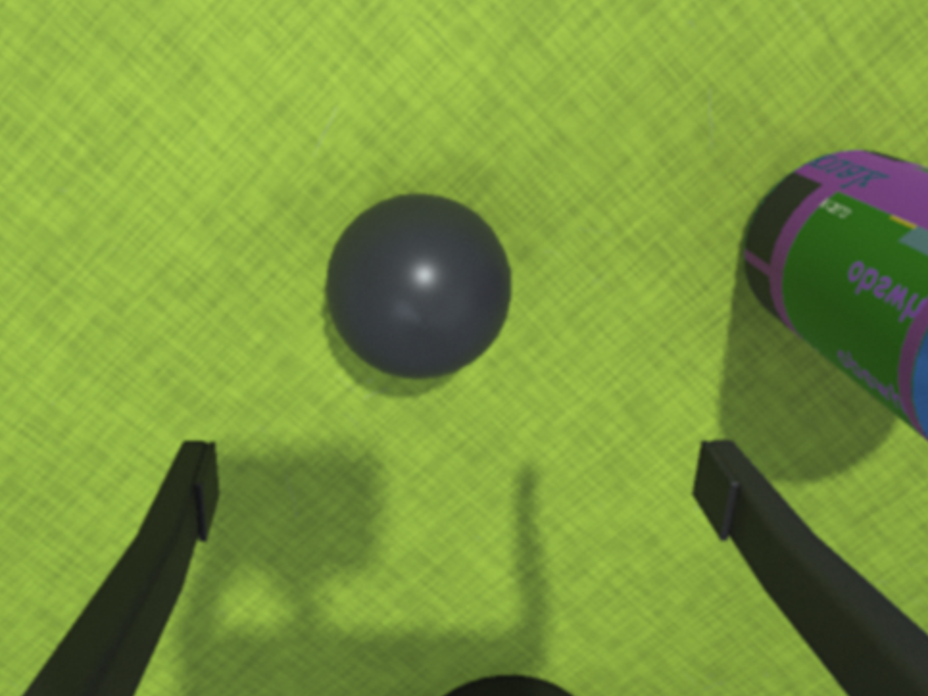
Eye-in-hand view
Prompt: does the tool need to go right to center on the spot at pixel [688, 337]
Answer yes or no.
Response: yes

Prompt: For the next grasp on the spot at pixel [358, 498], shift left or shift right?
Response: left

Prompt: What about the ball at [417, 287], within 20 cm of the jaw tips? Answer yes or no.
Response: yes

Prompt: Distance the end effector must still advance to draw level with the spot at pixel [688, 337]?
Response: 14.7 cm

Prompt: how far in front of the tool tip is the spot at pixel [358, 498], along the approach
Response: 14.6 cm

